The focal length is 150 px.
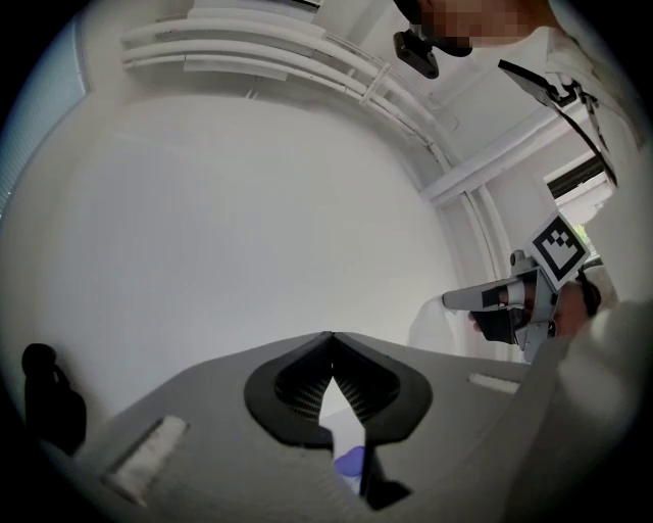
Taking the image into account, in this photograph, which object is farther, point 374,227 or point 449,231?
point 449,231

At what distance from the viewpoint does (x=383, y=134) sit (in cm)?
139.0

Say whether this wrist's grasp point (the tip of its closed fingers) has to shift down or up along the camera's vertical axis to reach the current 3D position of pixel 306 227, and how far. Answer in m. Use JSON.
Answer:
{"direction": "up", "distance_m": 0.185}

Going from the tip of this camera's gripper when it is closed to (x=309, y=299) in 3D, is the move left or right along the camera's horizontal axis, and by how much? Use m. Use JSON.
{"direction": "left", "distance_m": 0.074}

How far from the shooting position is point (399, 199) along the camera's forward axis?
1.02 metres

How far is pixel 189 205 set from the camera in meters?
0.42

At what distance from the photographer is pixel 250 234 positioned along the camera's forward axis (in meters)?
0.51

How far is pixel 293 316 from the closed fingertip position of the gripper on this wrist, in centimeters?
42.6

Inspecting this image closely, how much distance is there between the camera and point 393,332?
2.141 ft

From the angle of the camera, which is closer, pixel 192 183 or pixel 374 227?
pixel 192 183

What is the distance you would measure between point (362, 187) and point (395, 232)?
13.14 inches

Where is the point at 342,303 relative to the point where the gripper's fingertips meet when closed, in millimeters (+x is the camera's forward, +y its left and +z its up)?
(475, -47, -120)

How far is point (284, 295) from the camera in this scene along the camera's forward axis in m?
0.50

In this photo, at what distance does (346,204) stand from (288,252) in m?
0.40

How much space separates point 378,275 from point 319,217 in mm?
380

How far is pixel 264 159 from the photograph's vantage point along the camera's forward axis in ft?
2.02

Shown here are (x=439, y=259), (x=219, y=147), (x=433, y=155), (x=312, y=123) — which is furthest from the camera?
(x=433, y=155)

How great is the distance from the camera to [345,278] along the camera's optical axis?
62.3 centimetres

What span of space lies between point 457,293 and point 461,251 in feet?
5.35

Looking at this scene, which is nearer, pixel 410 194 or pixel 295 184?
pixel 295 184

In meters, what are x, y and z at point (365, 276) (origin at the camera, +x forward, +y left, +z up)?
(0.672, -0.168, -0.075)

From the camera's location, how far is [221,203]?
48.3 cm

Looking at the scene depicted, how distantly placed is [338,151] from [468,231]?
1.46 m

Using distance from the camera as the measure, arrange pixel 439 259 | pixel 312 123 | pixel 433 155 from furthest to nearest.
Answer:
pixel 433 155, pixel 439 259, pixel 312 123

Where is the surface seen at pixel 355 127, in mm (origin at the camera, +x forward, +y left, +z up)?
(1139, -250, 1211)

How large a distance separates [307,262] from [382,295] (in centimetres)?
38.1

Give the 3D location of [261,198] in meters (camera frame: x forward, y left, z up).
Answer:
(0.560, 0.264, 0.242)
